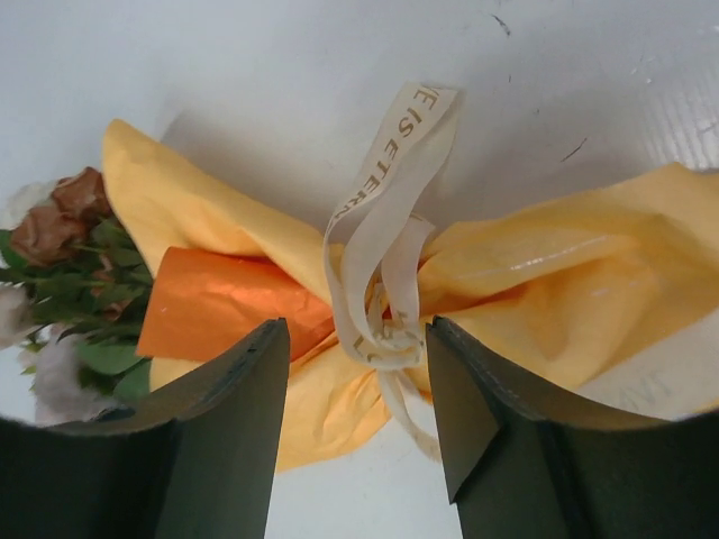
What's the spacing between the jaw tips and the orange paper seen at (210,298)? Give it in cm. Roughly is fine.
12cm
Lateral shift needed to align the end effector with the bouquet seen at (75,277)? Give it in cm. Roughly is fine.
left by 20cm
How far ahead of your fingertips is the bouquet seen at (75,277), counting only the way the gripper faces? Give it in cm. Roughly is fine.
11cm
